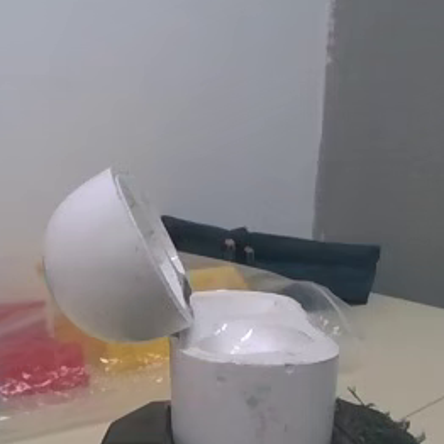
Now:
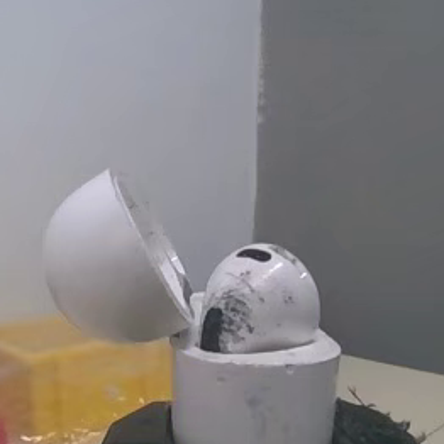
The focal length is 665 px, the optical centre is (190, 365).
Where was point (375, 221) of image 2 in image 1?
[443, 164]
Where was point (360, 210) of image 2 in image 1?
[428, 153]
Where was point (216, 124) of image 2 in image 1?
[286, 62]
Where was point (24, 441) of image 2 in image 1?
[102, 362]
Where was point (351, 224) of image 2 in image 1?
[419, 167]
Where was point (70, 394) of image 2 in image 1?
hidden
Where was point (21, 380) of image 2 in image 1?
hidden
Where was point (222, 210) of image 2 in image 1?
[289, 151]
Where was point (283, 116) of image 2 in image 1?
[355, 54]
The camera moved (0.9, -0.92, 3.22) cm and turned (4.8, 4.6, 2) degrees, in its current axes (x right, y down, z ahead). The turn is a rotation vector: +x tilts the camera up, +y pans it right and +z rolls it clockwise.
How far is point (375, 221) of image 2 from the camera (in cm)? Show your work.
In image 1: (443, 164)
Lens distortion: small
With the camera's turn undone = (443, 164) rotated by (-4.8, -4.6, -2) degrees = (373, 220)
Parallax in x = 373 - 375 = -2 px, too small to triangulate
Estimated depth ~ 83.4 cm
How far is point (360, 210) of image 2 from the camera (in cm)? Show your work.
In image 1: (428, 153)
Lens distortion: small
With the camera's turn undone = (428, 153) rotated by (-4.8, -4.6, -2) degrees = (359, 210)
Parallax in x = 359 - 360 = -1 px, too small to triangulate
Estimated depth ~ 84.1 cm
